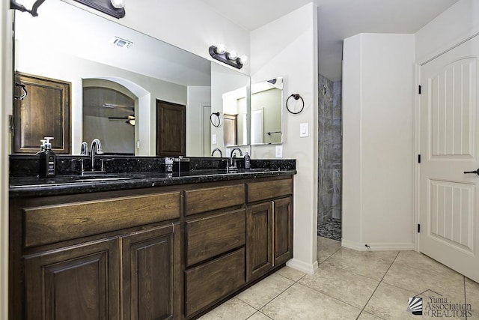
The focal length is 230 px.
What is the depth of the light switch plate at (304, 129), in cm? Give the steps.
Opposite edges: (304, 122), (304, 137)
Real size ≈ 13.8 cm
Size in the image = 137 - 122 = 15 px
Depth = focal length · real size / size in the image = 230 · 13.8 / 15 = 211.6 cm
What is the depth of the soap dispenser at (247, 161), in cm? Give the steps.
Opposite edges: (247, 152), (248, 168)
Real size ≈ 18.2 cm
Size in the image = √((248 - 247)² + (168 - 152)²) = 16 px
Depth = focal length · real size / size in the image = 230 · 18.2 / 16 = 261.6 cm
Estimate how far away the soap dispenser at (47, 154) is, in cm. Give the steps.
Opposite edges: (45, 136), (48, 177)
Real size ≈ 23.1 cm
Size in the image = √((48 - 45)² + (177 - 136)²) = 41 px
Depth = focal length · real size / size in the image = 230 · 23.1 / 41 = 129.6 cm
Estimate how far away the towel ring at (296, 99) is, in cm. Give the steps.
Opposite edges: (294, 93), (294, 114)
Real size ≈ 19.9 cm
Size in the image = 114 - 93 = 21 px
Depth = focal length · real size / size in the image = 230 · 19.9 / 21 = 218.0 cm
